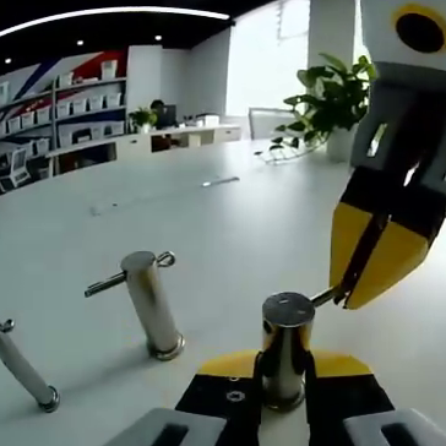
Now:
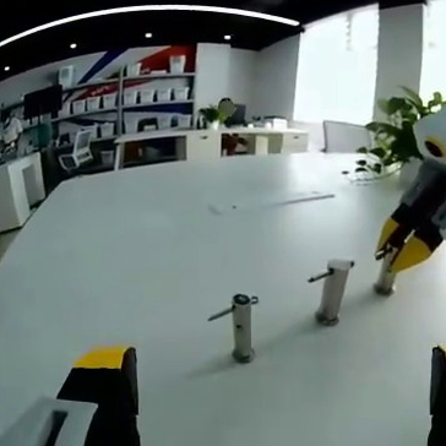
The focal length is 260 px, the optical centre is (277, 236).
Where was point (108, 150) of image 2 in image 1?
[45, 166]
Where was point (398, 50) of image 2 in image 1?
[330, 34]
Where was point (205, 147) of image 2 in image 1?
[135, 152]
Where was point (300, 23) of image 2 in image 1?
[231, 17]
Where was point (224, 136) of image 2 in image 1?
[155, 138]
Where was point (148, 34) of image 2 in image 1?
[80, 42]
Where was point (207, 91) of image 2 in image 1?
[139, 95]
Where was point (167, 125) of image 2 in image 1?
[100, 134]
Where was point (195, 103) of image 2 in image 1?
[127, 108]
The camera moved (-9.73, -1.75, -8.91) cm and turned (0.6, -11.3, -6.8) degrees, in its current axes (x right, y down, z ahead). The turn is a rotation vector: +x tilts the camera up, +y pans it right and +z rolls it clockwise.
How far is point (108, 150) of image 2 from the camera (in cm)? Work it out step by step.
Match in image 1: (45, 166)
Lens distortion: too large to triangulate
Depth ≈ 373.2 cm
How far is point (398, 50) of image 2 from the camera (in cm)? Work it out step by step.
Match in image 1: (330, 34)
Lens distortion: too large to triangulate
Depth ≈ 203.3 cm
